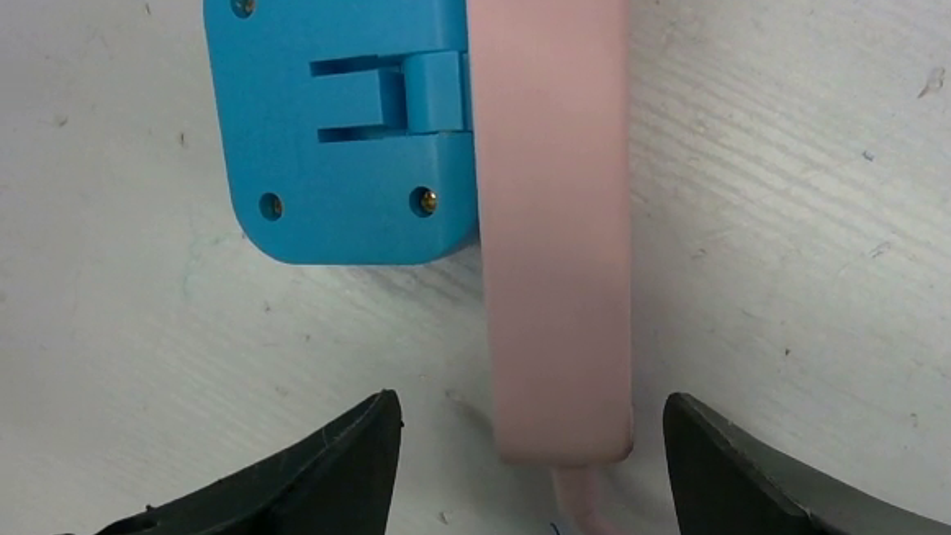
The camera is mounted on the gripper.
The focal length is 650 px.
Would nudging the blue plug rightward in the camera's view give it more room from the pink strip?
no
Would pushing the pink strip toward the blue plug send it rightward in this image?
no
